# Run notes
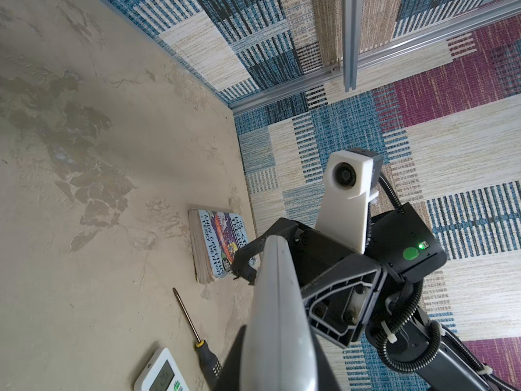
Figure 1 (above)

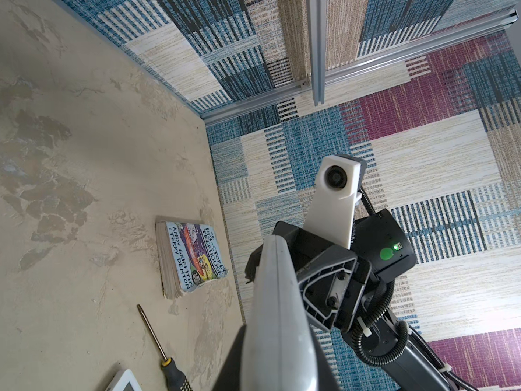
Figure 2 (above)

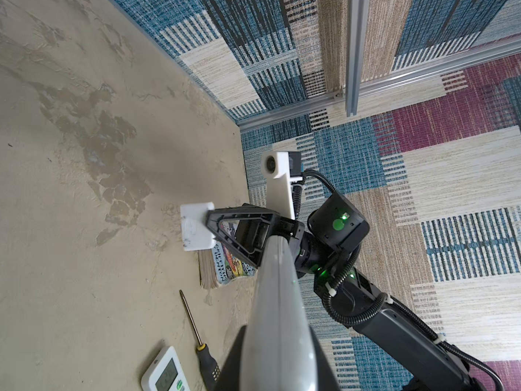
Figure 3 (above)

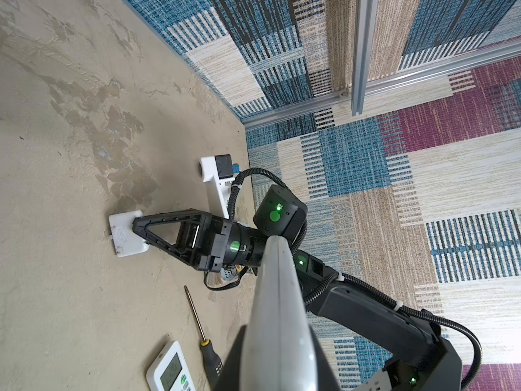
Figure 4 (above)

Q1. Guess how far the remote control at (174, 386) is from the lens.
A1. Approximately 338 millimeters

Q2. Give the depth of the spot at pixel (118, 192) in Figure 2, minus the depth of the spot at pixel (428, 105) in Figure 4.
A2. -318 millimeters

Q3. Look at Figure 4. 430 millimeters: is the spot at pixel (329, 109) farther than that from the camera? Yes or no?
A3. Yes

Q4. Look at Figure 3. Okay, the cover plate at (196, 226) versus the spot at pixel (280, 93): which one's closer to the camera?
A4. The cover plate at (196, 226)

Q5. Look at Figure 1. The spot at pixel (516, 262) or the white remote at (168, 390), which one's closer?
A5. The white remote at (168, 390)

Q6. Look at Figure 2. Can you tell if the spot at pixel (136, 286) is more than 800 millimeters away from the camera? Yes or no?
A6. No

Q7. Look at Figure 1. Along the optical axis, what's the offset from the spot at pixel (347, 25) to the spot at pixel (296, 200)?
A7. Approximately 311 millimeters

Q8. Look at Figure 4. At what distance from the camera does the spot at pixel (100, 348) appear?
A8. Approximately 272 millimeters

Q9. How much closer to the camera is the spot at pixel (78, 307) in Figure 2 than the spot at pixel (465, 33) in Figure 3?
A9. 305 millimeters

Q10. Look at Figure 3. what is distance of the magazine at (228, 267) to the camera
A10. Approximately 522 millimeters

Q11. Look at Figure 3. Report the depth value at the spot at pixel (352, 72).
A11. Approximately 575 millimeters

